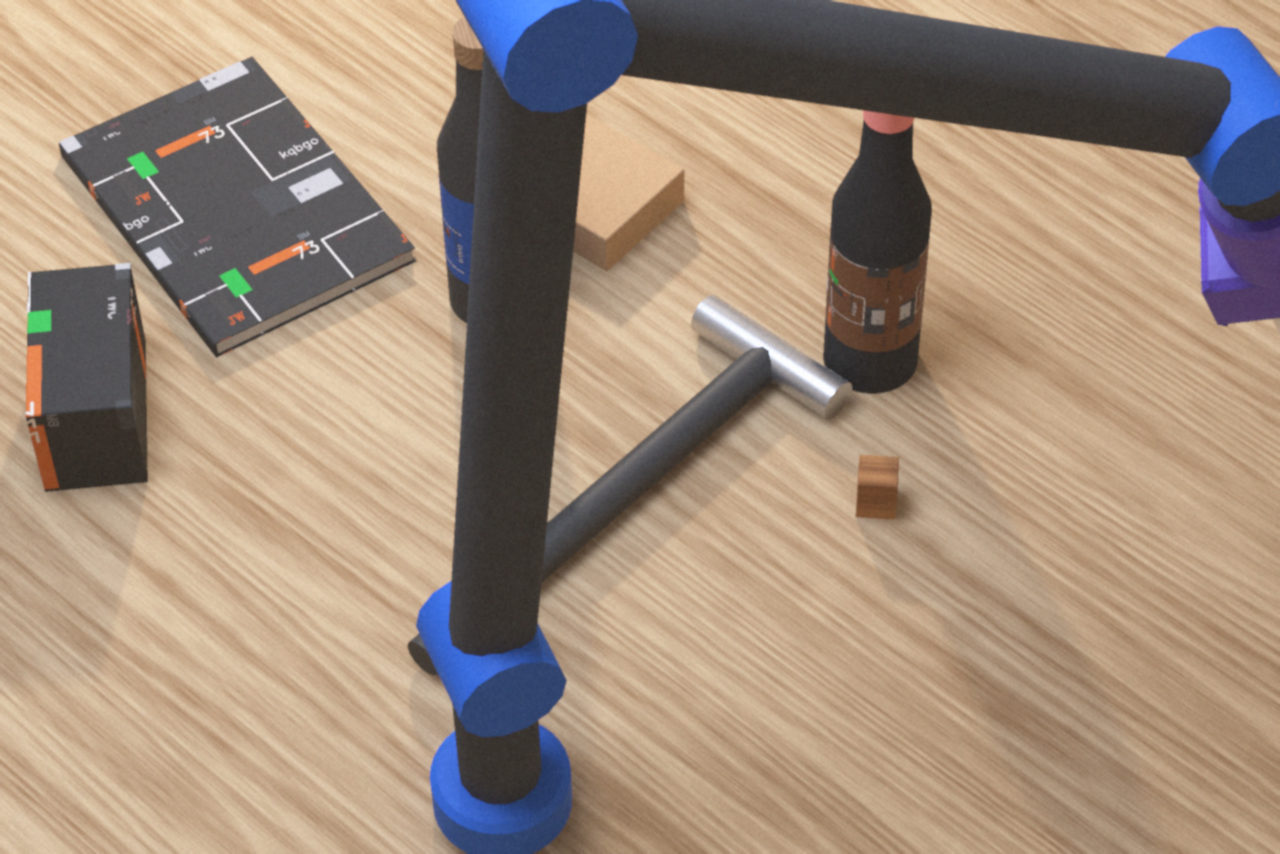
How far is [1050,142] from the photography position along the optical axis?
80.42 inches

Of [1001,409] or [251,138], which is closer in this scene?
[1001,409]

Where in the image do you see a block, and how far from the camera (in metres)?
[877, 487], 1.816 metres

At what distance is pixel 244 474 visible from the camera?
6.123 feet

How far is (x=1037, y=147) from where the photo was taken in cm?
204.0

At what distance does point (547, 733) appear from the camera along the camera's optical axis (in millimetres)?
1701

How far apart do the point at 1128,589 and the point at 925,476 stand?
14.4 centimetres

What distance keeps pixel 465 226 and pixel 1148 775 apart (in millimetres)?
530

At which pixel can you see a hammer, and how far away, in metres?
[688,428], 1.856 metres

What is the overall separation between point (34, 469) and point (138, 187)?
23.2cm

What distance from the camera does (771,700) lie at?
69.14 inches

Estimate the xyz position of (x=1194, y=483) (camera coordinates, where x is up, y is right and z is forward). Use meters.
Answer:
(-0.034, 0.338, 1.855)

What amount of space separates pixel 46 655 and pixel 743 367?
0.457 m

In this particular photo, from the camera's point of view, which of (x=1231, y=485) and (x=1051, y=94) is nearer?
(x=1051, y=94)

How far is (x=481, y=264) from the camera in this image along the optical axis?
4.483 ft

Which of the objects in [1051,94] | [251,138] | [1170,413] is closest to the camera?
[1051,94]

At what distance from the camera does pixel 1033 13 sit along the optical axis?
2.124 m

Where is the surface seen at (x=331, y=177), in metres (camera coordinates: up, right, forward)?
(0.165, -0.204, 2.009)

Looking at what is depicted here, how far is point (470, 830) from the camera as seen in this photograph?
1667 millimetres
